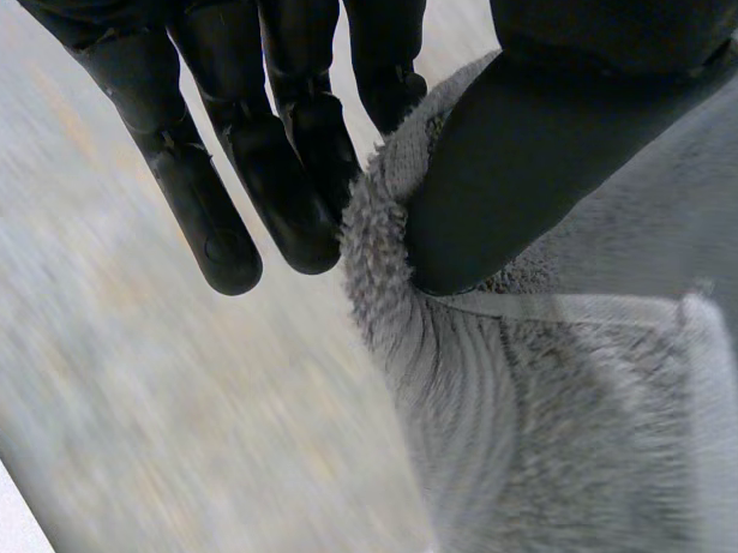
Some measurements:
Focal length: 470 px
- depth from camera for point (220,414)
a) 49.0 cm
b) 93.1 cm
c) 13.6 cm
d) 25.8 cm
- a)
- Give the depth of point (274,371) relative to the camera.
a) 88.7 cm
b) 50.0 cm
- b)
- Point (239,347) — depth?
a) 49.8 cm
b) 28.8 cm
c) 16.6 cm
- a)
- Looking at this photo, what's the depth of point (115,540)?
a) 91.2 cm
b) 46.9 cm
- b)
